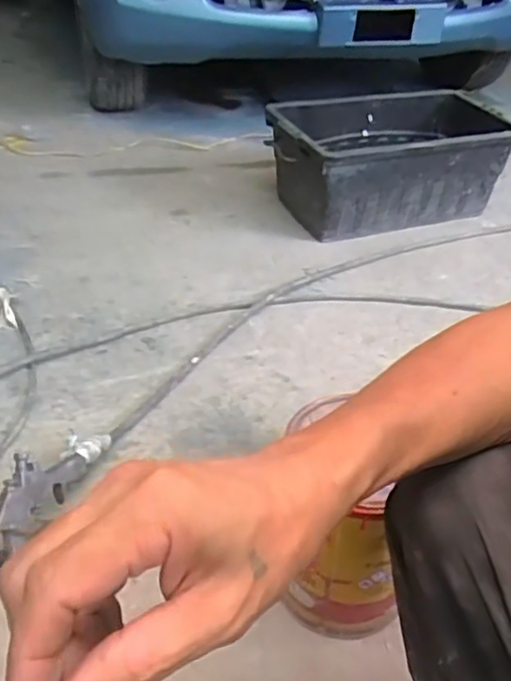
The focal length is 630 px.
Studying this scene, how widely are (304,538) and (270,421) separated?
0.71 m

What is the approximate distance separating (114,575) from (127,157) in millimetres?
1662

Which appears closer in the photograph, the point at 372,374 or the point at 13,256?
the point at 372,374

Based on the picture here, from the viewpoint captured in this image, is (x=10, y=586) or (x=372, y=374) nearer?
(x=10, y=586)

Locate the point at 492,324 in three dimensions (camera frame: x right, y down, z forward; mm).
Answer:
(151, -10, 391)

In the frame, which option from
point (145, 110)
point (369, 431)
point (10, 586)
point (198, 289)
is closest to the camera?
point (10, 586)

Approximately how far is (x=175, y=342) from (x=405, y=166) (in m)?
0.61

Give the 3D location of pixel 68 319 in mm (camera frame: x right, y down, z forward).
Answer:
(-332, -40, 1158)

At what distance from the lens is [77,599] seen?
217 mm

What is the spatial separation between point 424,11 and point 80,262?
1082 mm

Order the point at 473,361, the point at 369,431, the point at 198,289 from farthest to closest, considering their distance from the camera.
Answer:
1. the point at 198,289
2. the point at 473,361
3. the point at 369,431

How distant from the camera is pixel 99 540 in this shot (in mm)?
220

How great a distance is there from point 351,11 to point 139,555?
1.54m

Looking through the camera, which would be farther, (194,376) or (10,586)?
(194,376)

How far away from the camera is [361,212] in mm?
1385

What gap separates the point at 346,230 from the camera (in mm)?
1409

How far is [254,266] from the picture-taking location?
1.34m

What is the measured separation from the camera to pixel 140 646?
230mm

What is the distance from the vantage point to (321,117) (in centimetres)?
144.0

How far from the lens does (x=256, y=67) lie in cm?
188.3

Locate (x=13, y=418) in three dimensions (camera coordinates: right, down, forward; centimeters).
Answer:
(-35.2, 11.2, 96.3)

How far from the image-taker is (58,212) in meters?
1.44

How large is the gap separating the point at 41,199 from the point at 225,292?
0.55 metres
